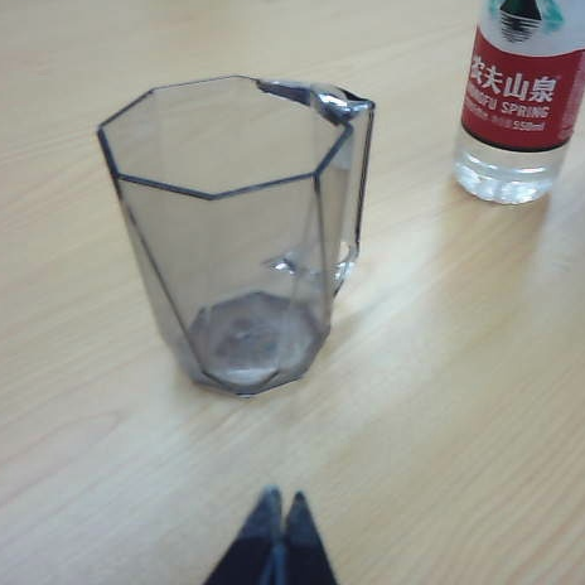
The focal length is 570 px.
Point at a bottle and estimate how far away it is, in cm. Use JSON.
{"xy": [538, 30], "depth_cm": 27.7}
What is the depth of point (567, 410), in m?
0.231
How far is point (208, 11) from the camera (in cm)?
57.8
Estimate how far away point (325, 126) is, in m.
0.203
